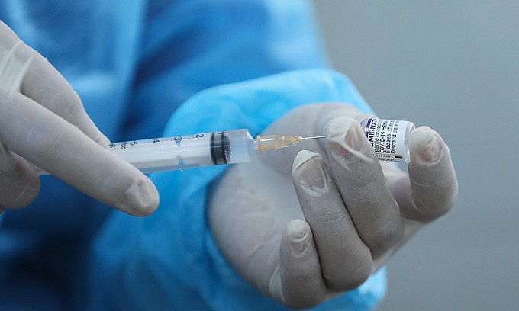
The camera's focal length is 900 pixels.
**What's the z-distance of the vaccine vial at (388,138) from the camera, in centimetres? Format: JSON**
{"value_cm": 34.9}

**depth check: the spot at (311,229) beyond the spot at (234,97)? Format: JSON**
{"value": false}

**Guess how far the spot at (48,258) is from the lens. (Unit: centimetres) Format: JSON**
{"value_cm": 43.1}

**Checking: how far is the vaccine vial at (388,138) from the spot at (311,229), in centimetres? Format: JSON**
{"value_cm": 4.8}

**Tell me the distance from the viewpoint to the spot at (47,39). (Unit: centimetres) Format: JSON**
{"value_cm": 40.8}

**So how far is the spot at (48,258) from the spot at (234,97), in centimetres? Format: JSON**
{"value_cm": 11.8}

